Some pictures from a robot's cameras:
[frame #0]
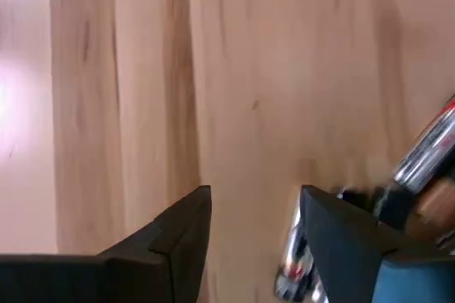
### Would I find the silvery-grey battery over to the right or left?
right

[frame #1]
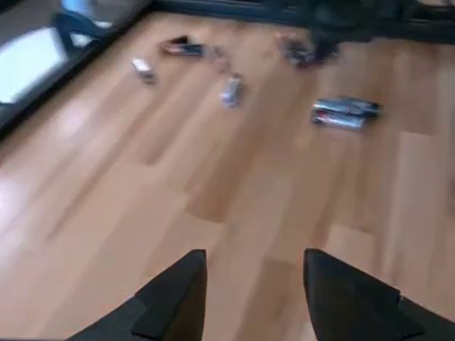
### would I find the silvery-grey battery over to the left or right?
right

